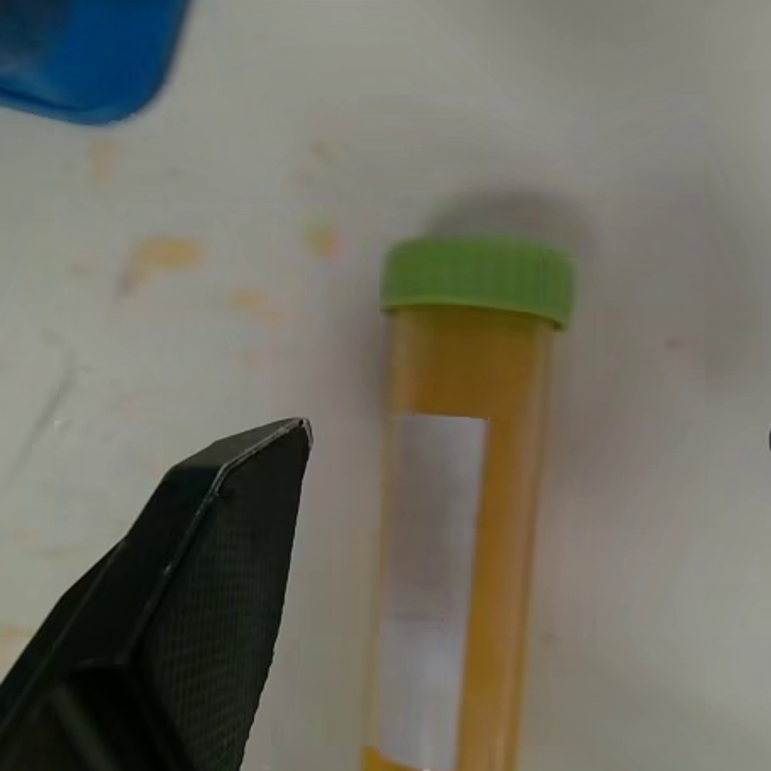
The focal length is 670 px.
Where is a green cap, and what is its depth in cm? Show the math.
Location: (519, 275)
Edges: (385, 267), (572, 286)
Apparent size = √((572 − 385)² + (286 − 267)²) = 188 px
Actual size ≈ 3.5 cm
Depth = focal length × actual size / apparent size = 670 × 3.5 / 188 = 12.5 cm
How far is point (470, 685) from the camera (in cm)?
11.9
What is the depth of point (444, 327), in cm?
11.8
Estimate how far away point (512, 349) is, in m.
0.119
